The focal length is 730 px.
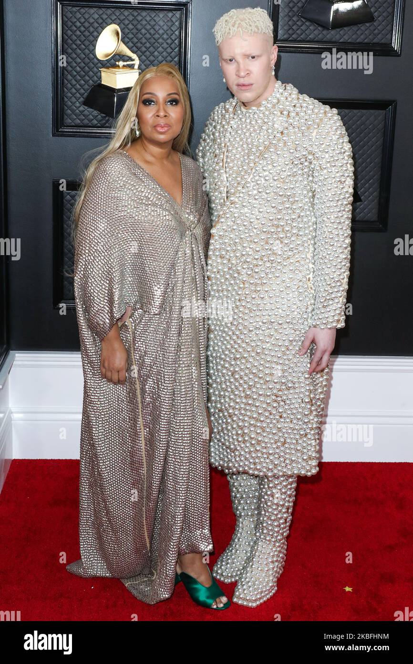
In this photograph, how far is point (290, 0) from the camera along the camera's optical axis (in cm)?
287

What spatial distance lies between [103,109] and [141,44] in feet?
0.96

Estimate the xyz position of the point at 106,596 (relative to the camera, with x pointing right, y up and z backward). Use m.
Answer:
(-0.33, -0.87, -2.40)

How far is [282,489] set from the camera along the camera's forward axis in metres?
2.40

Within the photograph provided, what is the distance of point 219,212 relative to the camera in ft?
7.34

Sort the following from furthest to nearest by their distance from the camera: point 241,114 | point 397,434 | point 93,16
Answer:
point 397,434 → point 93,16 → point 241,114

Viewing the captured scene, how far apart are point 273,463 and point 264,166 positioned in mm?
920

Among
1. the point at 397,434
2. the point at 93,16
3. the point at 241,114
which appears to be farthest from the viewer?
the point at 397,434

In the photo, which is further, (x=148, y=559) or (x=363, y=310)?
(x=363, y=310)

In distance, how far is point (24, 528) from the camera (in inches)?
108

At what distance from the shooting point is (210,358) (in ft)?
7.74

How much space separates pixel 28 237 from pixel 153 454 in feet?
4.11

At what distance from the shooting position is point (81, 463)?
241 centimetres

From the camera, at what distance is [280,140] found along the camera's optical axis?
214 centimetres

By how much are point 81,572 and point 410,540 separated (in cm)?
123

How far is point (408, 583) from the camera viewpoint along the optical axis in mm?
2508

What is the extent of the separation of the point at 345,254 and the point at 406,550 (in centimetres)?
122

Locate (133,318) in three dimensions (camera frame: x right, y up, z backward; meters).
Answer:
(-0.22, 0.04, -2.22)

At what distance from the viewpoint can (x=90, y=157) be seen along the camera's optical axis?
299cm

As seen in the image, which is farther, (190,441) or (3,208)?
(3,208)

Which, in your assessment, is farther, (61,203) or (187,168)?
(61,203)

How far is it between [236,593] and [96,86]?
1955 mm

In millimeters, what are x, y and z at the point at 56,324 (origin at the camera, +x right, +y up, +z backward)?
(-654, 34, -3188)
